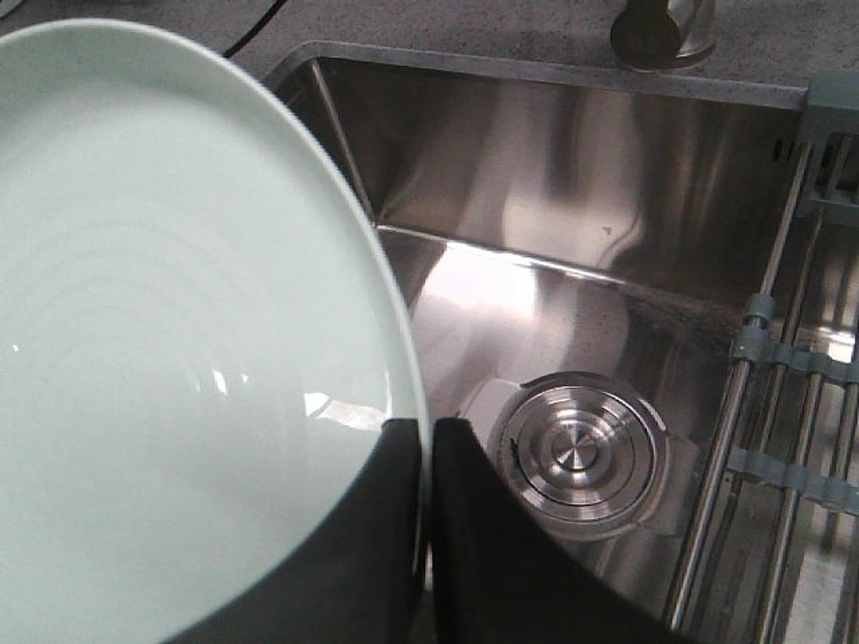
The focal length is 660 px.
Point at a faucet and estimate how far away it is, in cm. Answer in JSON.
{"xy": [658, 34], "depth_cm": 39.0}
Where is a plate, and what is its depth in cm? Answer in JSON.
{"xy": [207, 354], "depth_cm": 16.8}
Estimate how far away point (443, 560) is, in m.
0.090
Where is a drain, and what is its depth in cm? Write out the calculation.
Pixel: (580, 442)
Edges: (522, 396), (648, 510)
Size in the image = sqrt((648 - 522)^2 + (510 - 396)^2) = 170 px
Actual size ≈ 12.8 cm
Depth = focal length * actual size / size in the image = 660 * 12.8 / 170 = 49.7 cm
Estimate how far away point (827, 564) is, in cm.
41.3
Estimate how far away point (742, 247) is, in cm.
50.9
